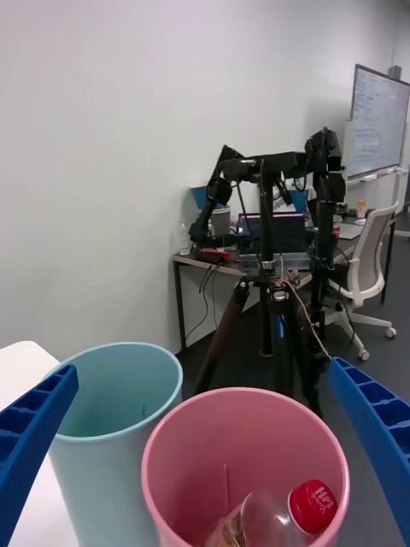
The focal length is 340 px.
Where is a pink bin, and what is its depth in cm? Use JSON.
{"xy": [201, 460], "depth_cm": 35.0}
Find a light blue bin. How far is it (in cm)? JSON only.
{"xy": [96, 458], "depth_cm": 30.8}
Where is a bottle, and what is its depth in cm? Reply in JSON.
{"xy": [303, 514], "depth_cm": 25.8}
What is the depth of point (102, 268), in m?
1.620
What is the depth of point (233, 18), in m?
1.946
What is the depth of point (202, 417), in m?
0.344
